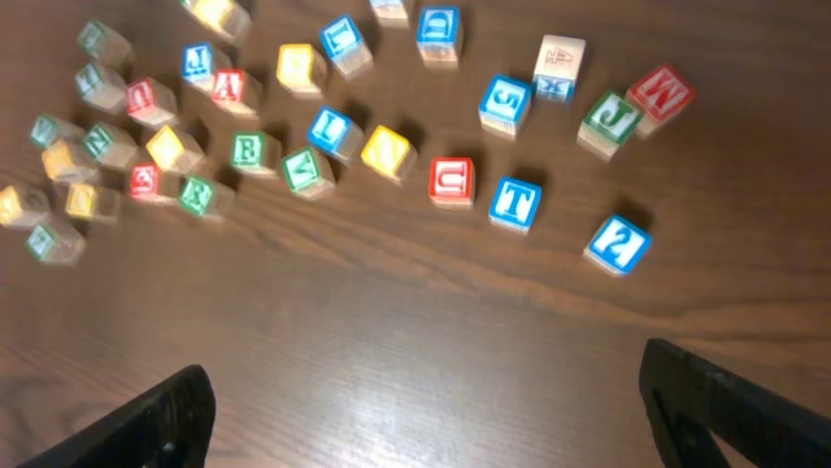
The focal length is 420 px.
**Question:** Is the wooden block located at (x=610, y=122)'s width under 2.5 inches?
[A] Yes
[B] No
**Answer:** A

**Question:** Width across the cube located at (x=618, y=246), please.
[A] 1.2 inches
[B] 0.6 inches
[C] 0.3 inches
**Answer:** A

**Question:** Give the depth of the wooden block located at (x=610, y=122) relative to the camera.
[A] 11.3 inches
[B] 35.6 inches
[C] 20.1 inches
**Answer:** A

